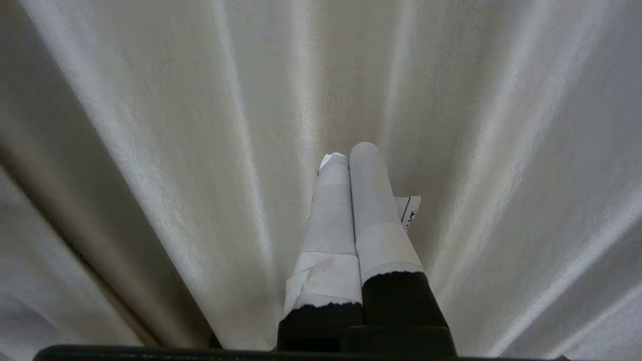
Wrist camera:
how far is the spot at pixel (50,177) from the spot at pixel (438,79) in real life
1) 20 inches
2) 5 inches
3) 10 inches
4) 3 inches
1) 20 inches
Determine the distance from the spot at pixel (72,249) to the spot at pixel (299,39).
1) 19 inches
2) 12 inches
1) 19 inches
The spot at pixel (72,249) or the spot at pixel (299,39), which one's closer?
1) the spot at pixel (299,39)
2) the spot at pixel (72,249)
1) the spot at pixel (299,39)
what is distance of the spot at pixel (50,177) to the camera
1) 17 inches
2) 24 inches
1) 17 inches
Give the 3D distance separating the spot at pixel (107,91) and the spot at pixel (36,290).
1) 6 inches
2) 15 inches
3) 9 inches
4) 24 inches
2) 15 inches
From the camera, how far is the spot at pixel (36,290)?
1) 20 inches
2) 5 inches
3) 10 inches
1) 20 inches
